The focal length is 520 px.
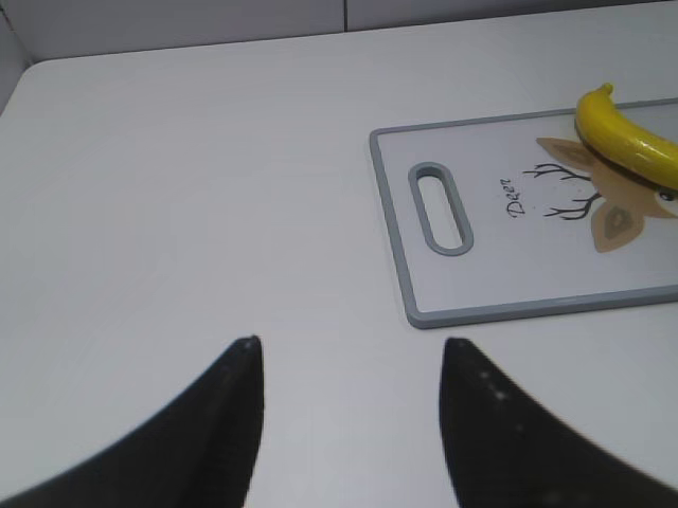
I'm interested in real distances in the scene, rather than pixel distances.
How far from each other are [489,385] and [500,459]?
0.049 ft

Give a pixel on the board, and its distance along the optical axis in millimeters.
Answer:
(477, 275), 403 millimeters

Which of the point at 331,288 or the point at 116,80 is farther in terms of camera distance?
the point at 116,80

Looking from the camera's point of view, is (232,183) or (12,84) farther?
(12,84)

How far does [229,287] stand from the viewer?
0.413 m

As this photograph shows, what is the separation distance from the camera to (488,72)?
586 millimetres

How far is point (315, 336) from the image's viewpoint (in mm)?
383

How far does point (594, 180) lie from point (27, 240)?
0.498 meters

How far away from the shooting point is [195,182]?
19.38 inches

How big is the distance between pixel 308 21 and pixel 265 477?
52.2 cm

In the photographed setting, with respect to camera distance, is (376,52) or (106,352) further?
(376,52)

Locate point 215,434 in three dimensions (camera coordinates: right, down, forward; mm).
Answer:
(-20, 31, 81)

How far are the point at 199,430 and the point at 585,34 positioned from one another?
27.08 inches

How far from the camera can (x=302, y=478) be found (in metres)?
0.320

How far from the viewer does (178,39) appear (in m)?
0.639

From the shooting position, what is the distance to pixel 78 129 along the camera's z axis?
0.551 meters

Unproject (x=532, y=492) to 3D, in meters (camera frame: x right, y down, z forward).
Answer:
(0.025, 0.033, 0.069)

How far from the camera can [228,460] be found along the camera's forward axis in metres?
0.090
